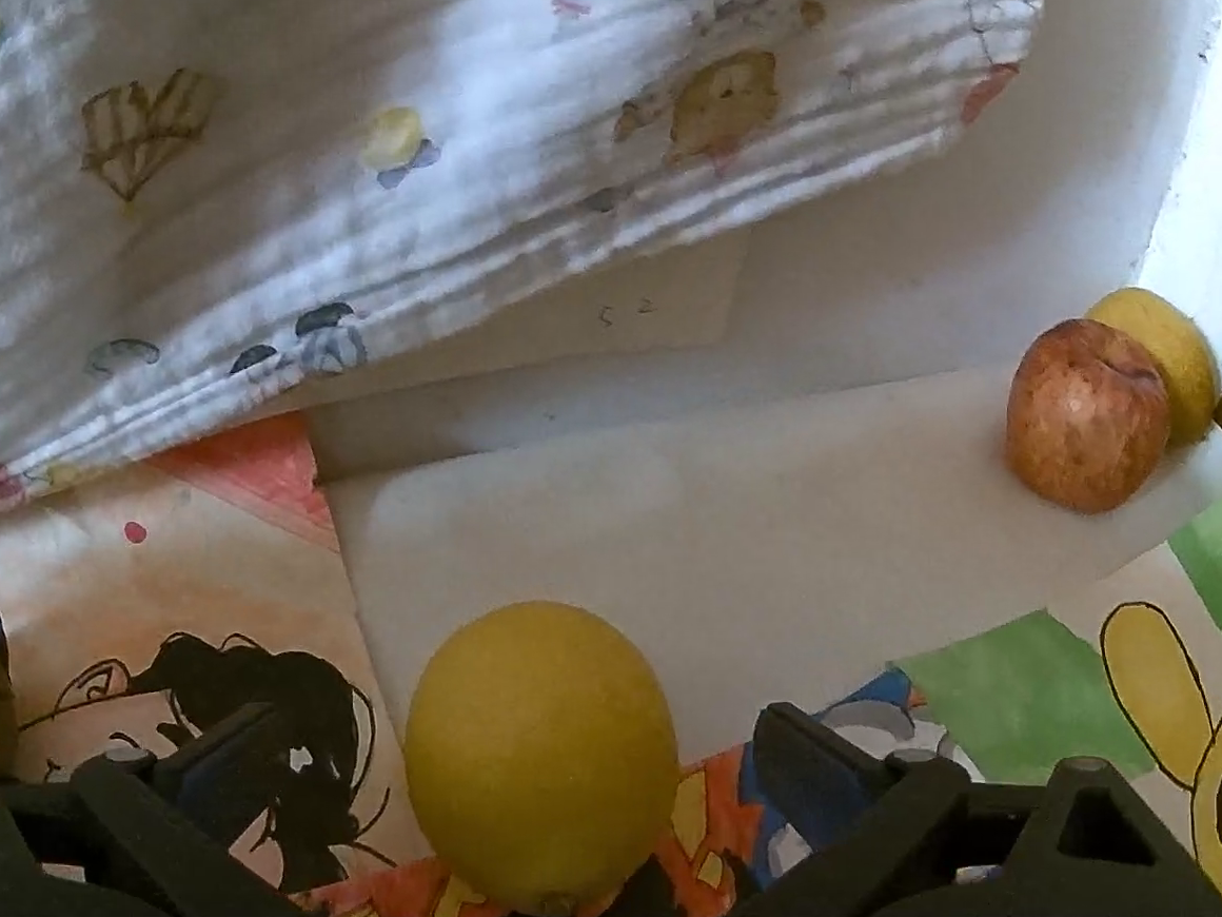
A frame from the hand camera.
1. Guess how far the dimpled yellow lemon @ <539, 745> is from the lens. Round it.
~13 cm.
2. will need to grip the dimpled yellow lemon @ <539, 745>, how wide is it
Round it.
~5 cm.
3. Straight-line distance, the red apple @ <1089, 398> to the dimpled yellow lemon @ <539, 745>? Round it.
~21 cm.
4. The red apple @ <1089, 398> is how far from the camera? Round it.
~20 cm.
